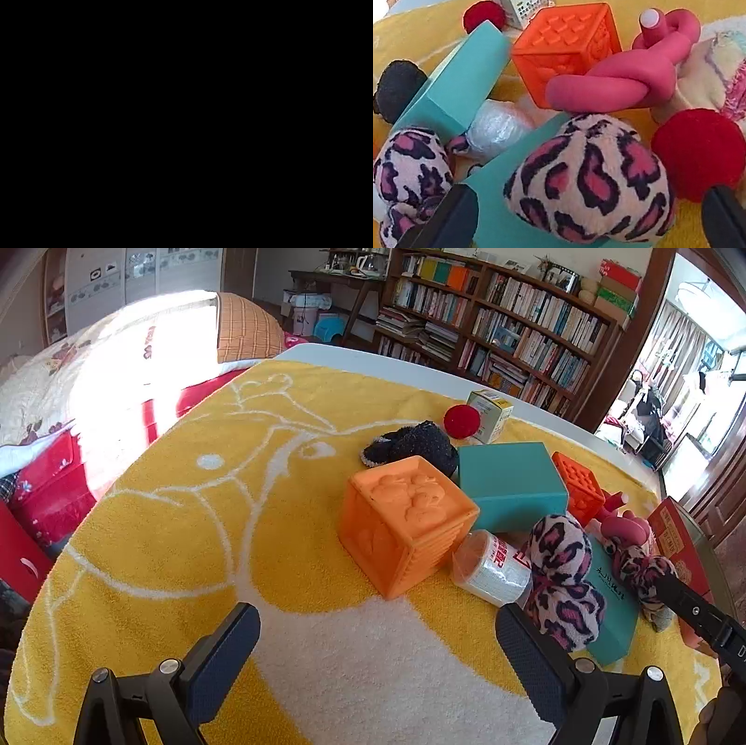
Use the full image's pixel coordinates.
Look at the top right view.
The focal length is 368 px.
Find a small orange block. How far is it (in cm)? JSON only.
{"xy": [566, 50], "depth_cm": 21.6}
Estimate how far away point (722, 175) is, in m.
0.147
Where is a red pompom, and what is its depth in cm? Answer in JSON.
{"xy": [699, 153], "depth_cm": 15.2}
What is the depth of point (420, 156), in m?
0.181
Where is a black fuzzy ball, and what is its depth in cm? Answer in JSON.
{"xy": [395, 88], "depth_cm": 26.7}
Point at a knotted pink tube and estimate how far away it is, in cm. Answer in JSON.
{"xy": [631, 73], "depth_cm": 17.7}
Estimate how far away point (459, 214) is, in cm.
9.9
